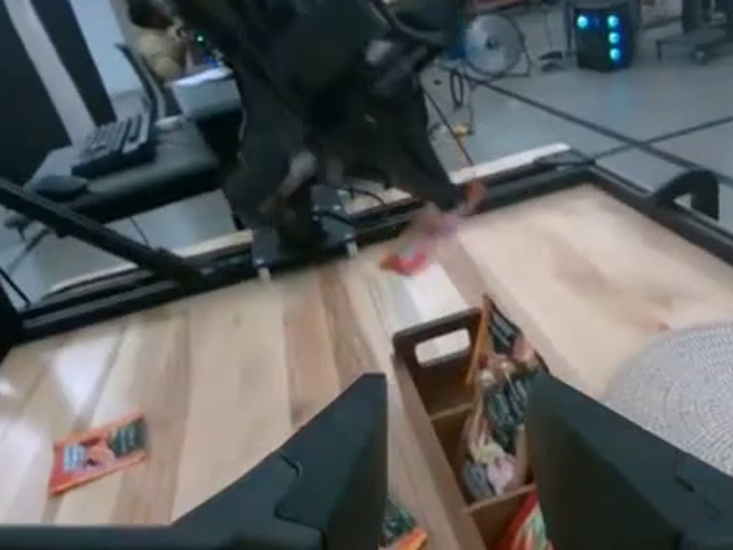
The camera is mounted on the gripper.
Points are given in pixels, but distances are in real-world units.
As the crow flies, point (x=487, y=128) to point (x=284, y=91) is 396.1cm.
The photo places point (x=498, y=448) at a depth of 34.0cm.
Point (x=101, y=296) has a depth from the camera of 77.3cm.
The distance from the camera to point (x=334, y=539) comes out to 6.2cm.
